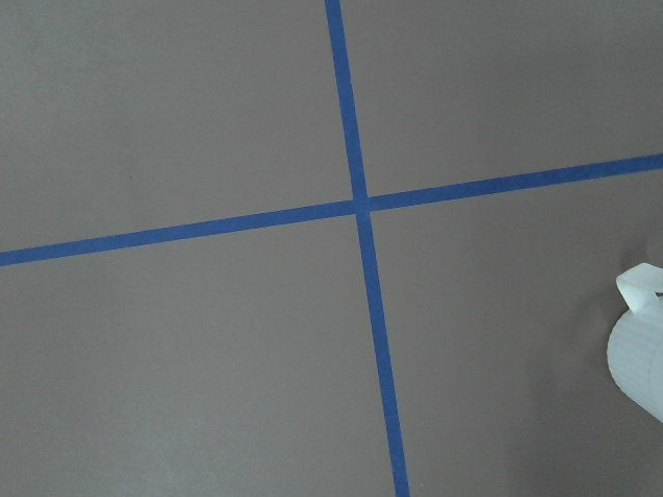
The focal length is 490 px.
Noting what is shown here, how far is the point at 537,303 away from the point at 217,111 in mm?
254

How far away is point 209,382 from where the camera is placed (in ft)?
1.141

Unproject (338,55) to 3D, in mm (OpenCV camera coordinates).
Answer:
(5, -129, 325)

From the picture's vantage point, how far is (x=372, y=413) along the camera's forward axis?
13.43 inches

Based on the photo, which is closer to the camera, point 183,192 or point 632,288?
point 632,288

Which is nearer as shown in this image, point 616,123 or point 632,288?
point 632,288

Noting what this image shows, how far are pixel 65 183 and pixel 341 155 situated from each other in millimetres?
197

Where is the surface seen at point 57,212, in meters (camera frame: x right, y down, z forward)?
(-0.195, -0.026, 0.346)

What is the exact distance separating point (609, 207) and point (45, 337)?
15.94 inches

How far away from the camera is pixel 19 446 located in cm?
36.2

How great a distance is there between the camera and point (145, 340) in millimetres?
349

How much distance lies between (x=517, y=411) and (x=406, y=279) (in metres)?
0.119

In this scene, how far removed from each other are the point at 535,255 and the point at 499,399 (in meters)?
0.102

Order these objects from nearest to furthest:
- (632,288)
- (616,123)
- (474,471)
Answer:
(632,288)
(616,123)
(474,471)

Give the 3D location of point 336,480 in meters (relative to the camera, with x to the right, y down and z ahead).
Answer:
(0.004, 0.166, 0.346)

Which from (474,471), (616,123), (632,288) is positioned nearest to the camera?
(632,288)

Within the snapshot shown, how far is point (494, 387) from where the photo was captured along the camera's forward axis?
0.334 meters

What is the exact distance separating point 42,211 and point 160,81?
0.126 metres

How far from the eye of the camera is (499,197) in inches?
12.80

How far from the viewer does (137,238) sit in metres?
0.344

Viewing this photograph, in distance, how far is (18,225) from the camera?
349 millimetres

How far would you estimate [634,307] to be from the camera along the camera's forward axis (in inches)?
11.88
